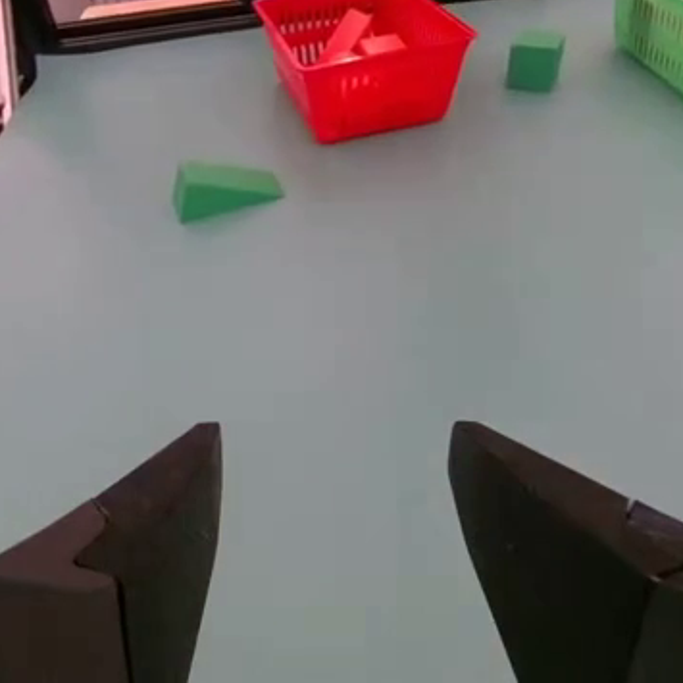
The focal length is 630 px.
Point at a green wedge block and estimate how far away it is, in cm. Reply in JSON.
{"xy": [224, 189], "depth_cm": 35.2}
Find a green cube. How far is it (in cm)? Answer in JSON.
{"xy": [537, 62], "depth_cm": 41.2}
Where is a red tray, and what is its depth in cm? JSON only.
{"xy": [360, 60], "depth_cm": 36.2}
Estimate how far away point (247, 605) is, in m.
0.197
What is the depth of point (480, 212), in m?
0.333
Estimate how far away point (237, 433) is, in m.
0.246
